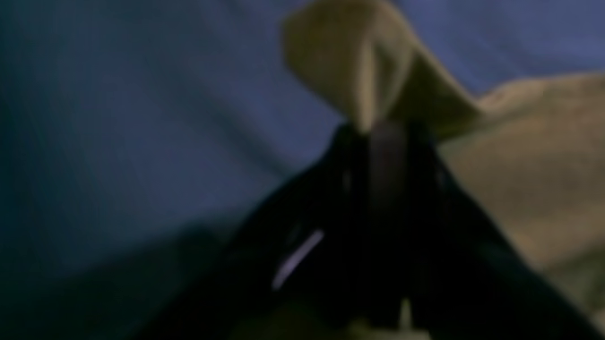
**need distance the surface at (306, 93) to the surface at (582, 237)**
They're about 11.4 cm apart.

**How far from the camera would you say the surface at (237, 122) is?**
Looks like 17.1 cm.

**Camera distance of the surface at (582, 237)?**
Estimated at 16.6 cm.

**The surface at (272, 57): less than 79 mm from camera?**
no

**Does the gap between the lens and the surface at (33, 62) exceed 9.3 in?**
no

